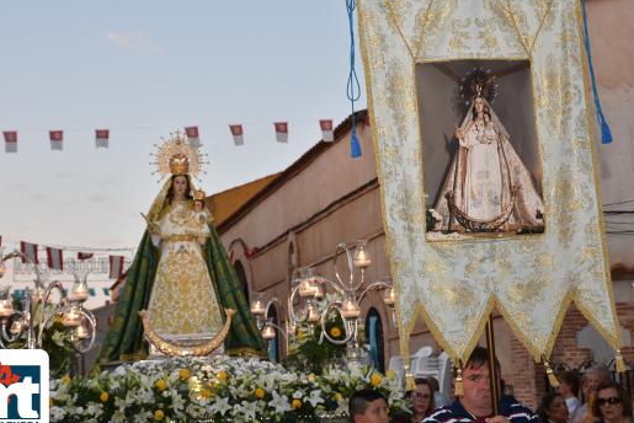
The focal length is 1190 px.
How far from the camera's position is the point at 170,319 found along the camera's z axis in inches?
507

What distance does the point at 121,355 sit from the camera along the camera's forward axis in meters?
12.8

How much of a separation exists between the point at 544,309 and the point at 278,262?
30.0m

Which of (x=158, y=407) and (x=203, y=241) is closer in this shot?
(x=158, y=407)

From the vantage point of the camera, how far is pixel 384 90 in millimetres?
7068

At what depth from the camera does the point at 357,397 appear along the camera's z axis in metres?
7.19

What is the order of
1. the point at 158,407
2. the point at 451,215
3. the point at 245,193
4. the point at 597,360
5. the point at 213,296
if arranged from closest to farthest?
the point at 451,215, the point at 158,407, the point at 213,296, the point at 597,360, the point at 245,193

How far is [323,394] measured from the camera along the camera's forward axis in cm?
981

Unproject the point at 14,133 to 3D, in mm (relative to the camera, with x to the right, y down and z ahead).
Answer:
(-5342, -1379, 20963)

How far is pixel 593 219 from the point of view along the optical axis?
23.4 ft

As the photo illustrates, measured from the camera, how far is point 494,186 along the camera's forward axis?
6977 mm

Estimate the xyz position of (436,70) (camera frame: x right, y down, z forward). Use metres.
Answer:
(0.71, -0.84, 7.15)

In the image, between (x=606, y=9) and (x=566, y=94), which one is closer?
(x=566, y=94)

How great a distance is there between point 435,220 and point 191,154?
7236 millimetres

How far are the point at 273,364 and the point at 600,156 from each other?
10.5 meters

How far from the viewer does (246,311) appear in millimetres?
13215

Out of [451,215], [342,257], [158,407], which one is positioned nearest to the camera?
[451,215]

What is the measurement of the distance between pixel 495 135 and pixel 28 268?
16.7 metres

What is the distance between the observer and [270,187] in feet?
121

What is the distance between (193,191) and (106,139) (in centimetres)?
832

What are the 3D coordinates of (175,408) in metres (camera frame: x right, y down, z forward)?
(-1.12, 1.56, 9.39)

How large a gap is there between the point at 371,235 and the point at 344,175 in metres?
2.75
